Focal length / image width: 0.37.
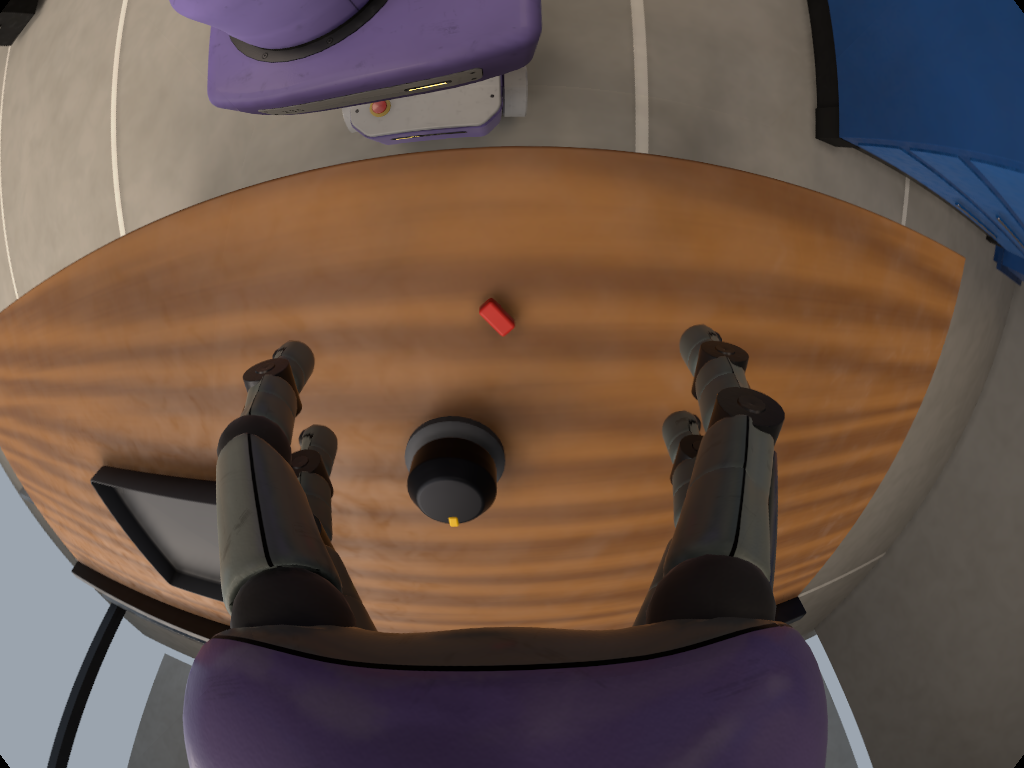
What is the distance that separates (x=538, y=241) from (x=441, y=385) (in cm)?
10.1

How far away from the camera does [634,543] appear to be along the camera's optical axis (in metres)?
0.32

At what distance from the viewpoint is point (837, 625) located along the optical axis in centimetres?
309.3

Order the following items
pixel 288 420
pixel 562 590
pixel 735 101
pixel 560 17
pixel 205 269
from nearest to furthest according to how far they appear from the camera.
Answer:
pixel 288 420, pixel 205 269, pixel 562 590, pixel 560 17, pixel 735 101

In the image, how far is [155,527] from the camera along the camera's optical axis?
11.84 inches

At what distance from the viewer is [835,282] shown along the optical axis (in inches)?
7.88

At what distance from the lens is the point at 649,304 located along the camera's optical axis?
0.21m

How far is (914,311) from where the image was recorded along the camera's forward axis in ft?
0.69

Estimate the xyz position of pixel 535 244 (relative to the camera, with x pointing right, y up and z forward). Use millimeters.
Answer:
(12, 72, 189)

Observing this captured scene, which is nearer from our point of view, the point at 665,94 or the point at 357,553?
the point at 357,553

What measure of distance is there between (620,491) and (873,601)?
18.357ft

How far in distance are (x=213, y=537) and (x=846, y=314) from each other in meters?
0.63

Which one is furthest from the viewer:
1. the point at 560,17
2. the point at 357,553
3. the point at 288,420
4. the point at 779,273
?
the point at 560,17

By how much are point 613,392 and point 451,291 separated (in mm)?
117

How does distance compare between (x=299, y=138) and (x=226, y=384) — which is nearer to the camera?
(x=226, y=384)

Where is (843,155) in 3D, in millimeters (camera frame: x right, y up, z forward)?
(1240, 855, 851)

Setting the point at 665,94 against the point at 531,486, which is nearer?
the point at 531,486

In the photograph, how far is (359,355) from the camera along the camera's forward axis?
214 millimetres

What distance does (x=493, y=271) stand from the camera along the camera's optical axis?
0.20 m

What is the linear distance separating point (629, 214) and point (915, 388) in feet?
1.35

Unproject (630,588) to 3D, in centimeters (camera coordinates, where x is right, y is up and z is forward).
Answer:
(12.9, -22.3, 36.1)

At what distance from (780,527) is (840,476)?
92 millimetres

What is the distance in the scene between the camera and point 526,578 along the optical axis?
334mm
